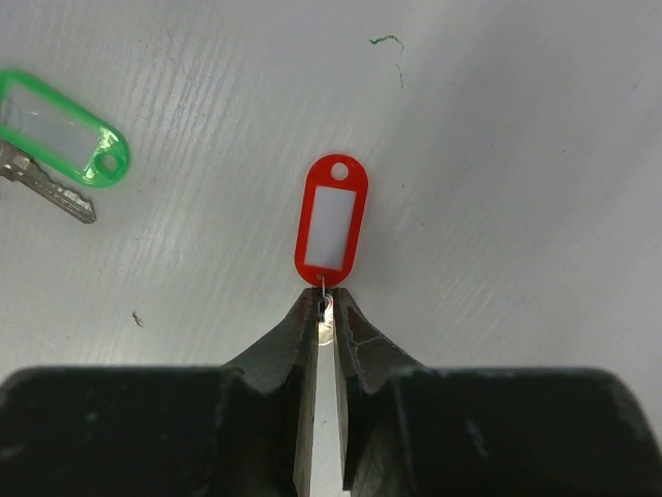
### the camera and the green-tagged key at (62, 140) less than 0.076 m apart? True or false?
false

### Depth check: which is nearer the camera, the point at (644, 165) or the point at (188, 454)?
the point at (188, 454)

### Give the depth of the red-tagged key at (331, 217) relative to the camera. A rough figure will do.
0.15 m

